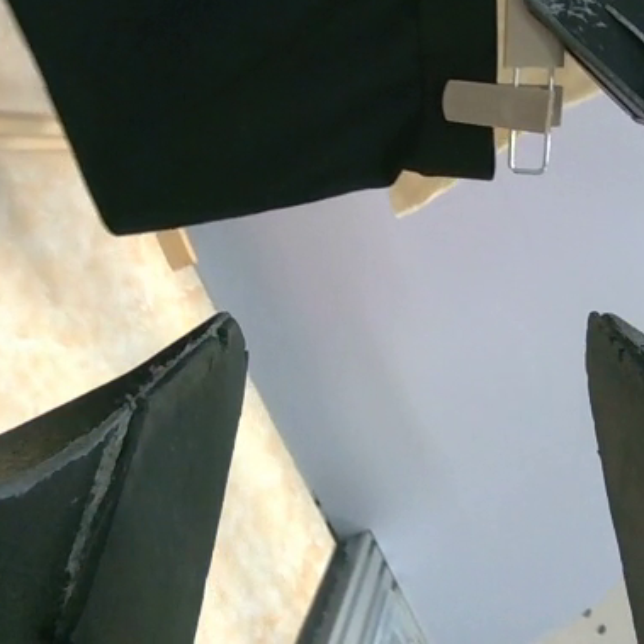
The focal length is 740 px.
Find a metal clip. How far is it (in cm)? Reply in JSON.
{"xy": [507, 106], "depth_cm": 34.9}
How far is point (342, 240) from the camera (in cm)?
81.4
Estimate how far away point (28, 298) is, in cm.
53.0
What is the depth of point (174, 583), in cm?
10.7
